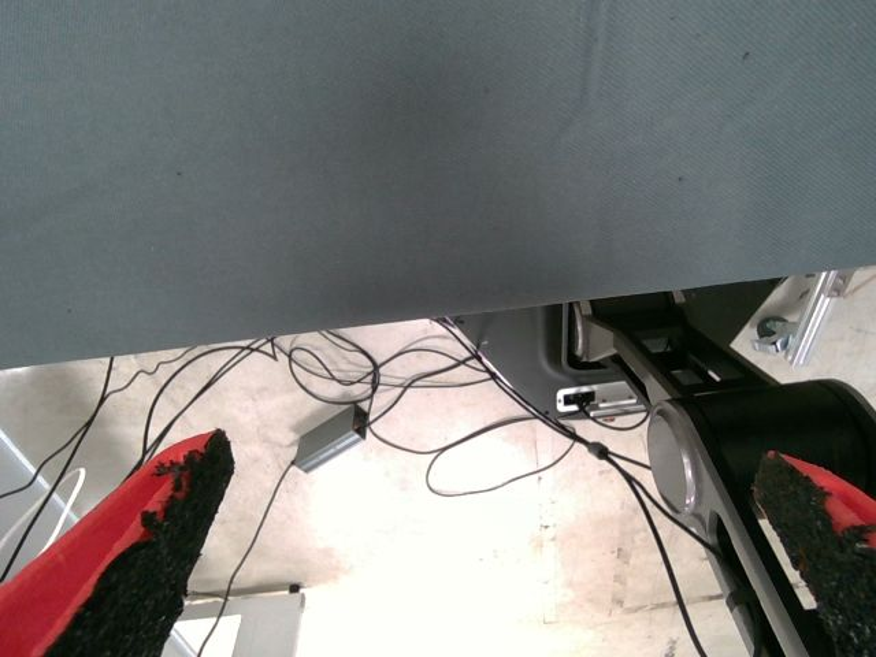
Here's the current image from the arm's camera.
From where the picture was taken, the small grey box @ (x=342, y=431) is about 1.35 m away.
End to end, the small grey box @ (x=342, y=431) spans about 0.22 m.
